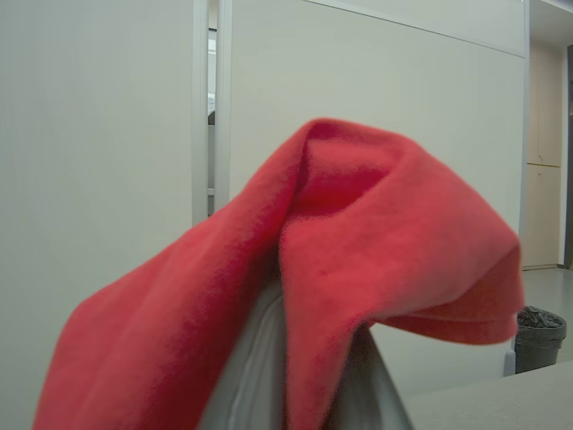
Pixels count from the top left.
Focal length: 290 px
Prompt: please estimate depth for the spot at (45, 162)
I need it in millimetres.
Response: 605mm

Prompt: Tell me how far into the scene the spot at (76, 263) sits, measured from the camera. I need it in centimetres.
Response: 63cm

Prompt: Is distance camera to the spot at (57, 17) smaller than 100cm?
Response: Yes

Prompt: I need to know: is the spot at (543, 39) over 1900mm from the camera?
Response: Yes

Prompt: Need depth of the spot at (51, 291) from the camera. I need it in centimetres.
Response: 61cm

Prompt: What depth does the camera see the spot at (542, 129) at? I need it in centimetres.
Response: 352cm

